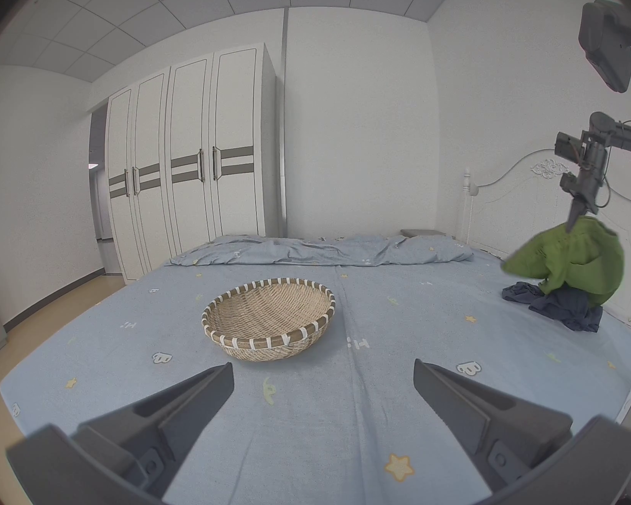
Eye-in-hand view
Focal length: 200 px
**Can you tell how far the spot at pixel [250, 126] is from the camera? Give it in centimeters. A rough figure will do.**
Close to 122 cm.

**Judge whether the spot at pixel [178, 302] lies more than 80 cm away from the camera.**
no

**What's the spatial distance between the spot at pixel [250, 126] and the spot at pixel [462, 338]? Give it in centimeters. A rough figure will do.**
157 cm or so.

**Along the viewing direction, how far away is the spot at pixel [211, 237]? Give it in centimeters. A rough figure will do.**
It's roughly 142 cm from the lens.

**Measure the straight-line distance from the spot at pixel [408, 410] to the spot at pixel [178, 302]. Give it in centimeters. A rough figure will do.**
The distance is about 66 cm.

